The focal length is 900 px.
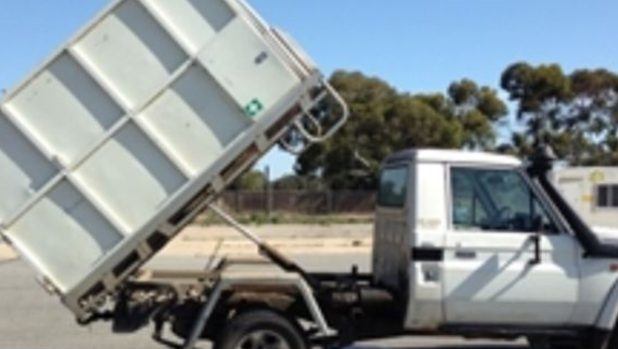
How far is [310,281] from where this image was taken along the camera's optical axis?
793 centimetres

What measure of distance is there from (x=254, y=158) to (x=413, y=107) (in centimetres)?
5207

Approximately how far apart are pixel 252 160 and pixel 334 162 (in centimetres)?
5370

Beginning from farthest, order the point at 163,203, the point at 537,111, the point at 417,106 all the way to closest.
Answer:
the point at 537,111 → the point at 417,106 → the point at 163,203

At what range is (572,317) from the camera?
7.49 metres

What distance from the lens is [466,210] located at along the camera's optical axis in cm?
745

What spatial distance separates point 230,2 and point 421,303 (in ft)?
9.43

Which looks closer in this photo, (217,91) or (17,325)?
(217,91)

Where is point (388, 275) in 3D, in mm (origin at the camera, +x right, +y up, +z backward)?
(728, -931, -8222)

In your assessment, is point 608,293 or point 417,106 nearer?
point 608,293

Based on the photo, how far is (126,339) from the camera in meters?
10.5

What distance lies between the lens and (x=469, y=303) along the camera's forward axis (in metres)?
7.38

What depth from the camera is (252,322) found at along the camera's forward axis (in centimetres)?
730

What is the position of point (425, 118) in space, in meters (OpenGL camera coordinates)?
(7.70, 3.72, -58.98)

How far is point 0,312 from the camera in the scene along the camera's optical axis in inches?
519

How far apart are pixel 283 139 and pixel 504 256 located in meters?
2.09

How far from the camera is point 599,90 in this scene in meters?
74.9

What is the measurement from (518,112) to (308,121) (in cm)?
6692

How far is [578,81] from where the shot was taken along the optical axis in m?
74.7

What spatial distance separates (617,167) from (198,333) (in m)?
24.2

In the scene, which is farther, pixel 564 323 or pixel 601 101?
pixel 601 101

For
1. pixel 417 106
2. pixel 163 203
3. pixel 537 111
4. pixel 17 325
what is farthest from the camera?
pixel 537 111

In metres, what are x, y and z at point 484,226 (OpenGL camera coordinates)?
(1.47, -0.43, -7.46)
